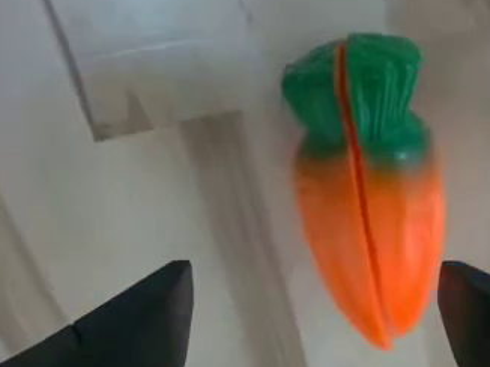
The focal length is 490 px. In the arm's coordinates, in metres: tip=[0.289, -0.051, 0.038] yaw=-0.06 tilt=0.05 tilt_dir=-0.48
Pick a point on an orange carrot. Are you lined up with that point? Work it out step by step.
Orange carrot: at (369, 208)
Where the gripper would land: (320, 240)
Error right in the image ≈ 0.012 m
Error up in the image ≈ 0.011 m
Image right, in the arm's axes = (cos(yaw), sin(yaw)) = (cos(-0.06), sin(-0.06)) = (0.998, -0.060)
Image up, in the arm's axes = (-sin(yaw), cos(yaw)) = (0.060, 0.998)
Move = error right × image right + error up × image up = 0.012 × (0.998, -0.060) + 0.011 × (0.060, 0.998) = (0.013, 0.010) m
New position = tip + move = (0.289, -0.051) + (0.013, 0.010) = (0.302, -0.041) m
Length of the move = √(0.013² + 0.010²) = 0.016 m
Lined up (within 0.02 m)? 0.016 < 0.02, so yes
